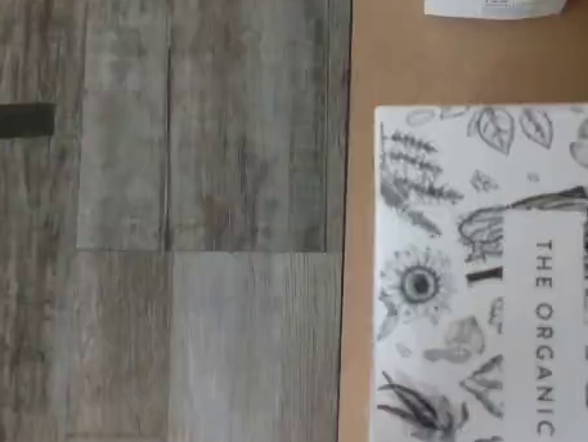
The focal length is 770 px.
sensor-to-white box near column 542, row 309 distance: 14 cm
camera range to the bottom shelf near column 394, row 0: 34 cm
farther item, the point at column 103, row 275 vs the point at column 441, row 166: the point at column 103, row 275
